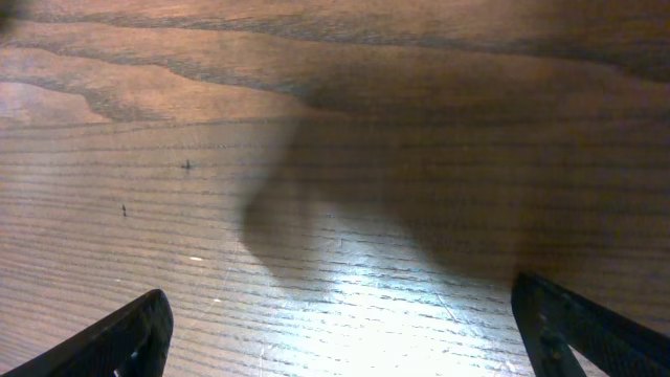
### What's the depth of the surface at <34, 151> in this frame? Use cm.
Around 14.9 centimetres.

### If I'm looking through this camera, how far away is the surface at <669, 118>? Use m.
Around 0.082 metres.

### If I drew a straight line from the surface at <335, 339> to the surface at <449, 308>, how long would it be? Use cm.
Around 4.0 centimetres.

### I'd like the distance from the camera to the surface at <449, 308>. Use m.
Around 0.103 metres.

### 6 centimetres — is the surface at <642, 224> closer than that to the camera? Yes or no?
No.

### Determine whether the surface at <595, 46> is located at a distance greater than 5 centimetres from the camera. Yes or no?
Yes.

